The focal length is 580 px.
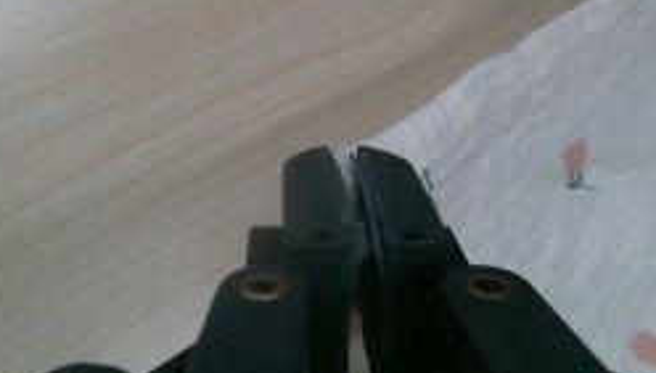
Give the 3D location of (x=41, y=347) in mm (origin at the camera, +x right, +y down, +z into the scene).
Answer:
(-73, 41, 142)

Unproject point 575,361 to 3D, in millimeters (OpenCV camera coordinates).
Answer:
(25, 18, 61)

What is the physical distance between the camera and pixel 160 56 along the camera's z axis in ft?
0.687

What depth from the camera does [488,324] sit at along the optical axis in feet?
0.219

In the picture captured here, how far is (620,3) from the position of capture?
0.240 meters

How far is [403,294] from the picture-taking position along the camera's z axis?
0.078 m

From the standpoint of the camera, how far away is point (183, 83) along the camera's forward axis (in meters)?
0.206

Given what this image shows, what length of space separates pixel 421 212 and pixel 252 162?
117mm

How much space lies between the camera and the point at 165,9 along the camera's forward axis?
22.4 cm

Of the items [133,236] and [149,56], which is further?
[149,56]

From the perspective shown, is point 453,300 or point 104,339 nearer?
point 453,300

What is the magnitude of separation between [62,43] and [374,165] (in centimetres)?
14.4

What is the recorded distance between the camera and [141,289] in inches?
6.28

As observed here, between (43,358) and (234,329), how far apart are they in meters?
0.101

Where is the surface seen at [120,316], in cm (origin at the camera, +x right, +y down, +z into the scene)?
(-5.6, 3.5, 15.3)

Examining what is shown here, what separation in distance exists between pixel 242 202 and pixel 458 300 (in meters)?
0.124

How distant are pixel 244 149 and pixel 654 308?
15.5 centimetres

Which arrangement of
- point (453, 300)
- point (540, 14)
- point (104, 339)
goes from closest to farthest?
point (453, 300) → point (104, 339) → point (540, 14)

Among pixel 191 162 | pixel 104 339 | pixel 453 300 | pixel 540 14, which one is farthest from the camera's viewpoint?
pixel 540 14

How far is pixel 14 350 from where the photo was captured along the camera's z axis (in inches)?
5.51

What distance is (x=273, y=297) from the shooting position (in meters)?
0.072

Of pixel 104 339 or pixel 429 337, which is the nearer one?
pixel 429 337
